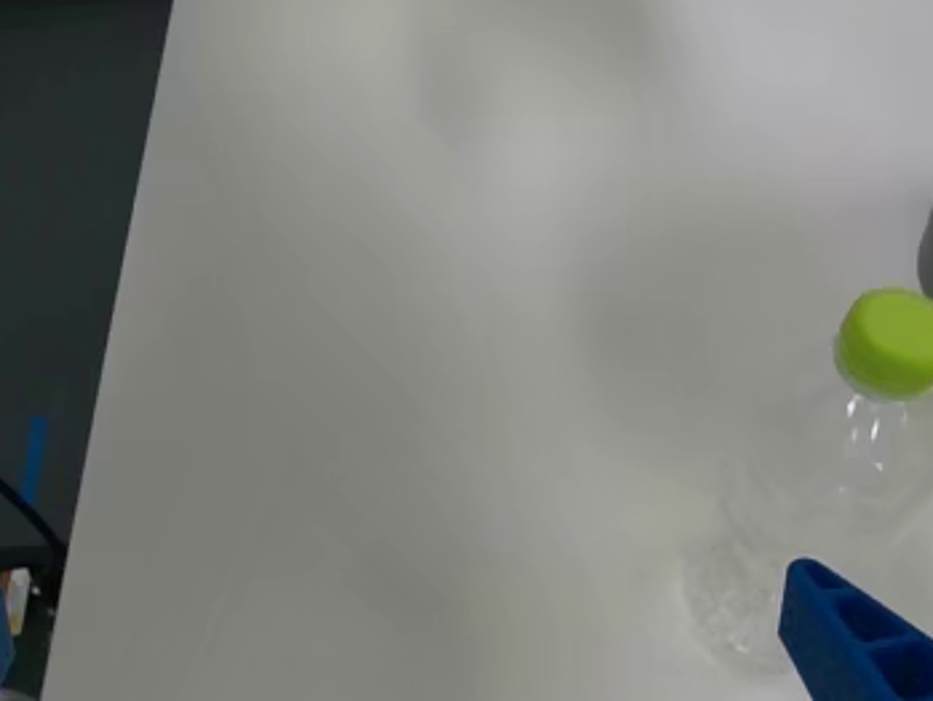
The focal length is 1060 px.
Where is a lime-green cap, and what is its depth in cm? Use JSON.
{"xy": [880, 338], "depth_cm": 29.7}
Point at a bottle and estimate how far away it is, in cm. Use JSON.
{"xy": [851, 453], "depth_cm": 31.6}
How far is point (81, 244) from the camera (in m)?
1.754
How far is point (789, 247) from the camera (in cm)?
59.2
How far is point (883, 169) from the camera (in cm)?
62.5
